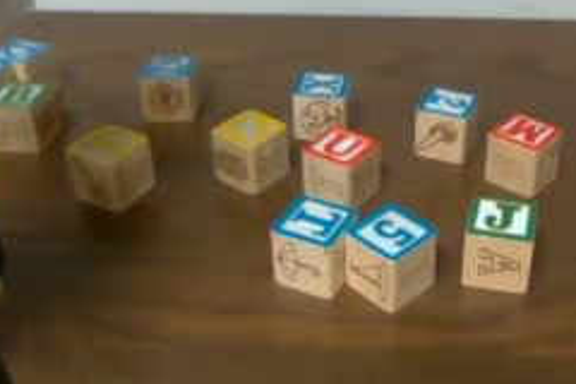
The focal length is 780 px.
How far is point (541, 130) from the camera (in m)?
0.417
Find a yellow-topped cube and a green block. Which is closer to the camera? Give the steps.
Yellow-topped cube: pixel (248, 140), depth ≈ 40.5 cm
Green block: pixel (505, 219), depth ≈ 35.2 cm
Compare the depths: 35.2 < 40.5
Closer: green block
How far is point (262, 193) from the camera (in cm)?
41.7
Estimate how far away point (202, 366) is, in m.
0.316
